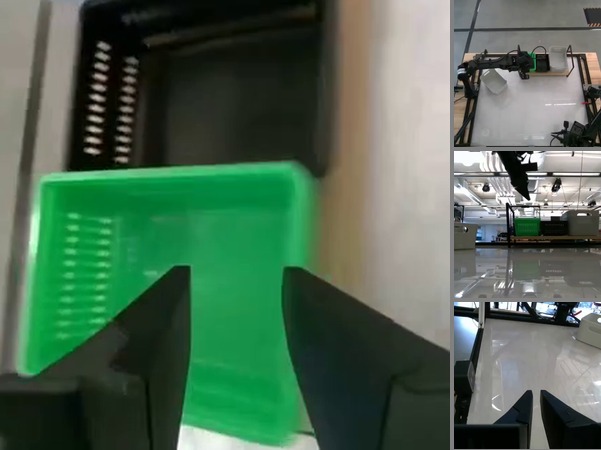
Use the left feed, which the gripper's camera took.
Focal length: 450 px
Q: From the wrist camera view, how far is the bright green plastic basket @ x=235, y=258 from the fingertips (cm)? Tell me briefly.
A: The distance separating the bright green plastic basket @ x=235, y=258 from the fingertips is 19.1 centimeters.
